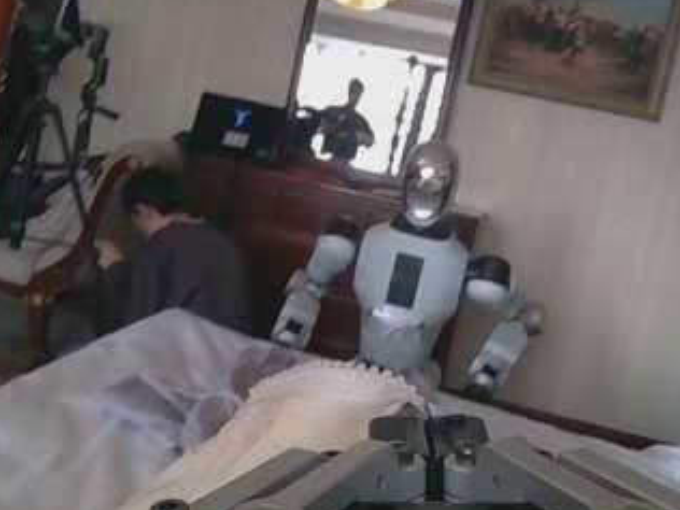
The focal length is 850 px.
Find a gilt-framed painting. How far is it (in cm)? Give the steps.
Location: (577, 26)
Endpoints: (484, 8), (674, 47)
Size in pixels = √((674 - 484)² + (47 - 8)²) = 194 px
Real size ≈ 78.9 cm
Depth = focal length × real size / size in pixels = 850 × 78.9 / 194 = 345.7 cm
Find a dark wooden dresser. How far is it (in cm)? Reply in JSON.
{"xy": [276, 209], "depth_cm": 326.2}
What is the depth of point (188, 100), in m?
3.801
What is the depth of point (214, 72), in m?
3.765
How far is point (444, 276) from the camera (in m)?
2.174
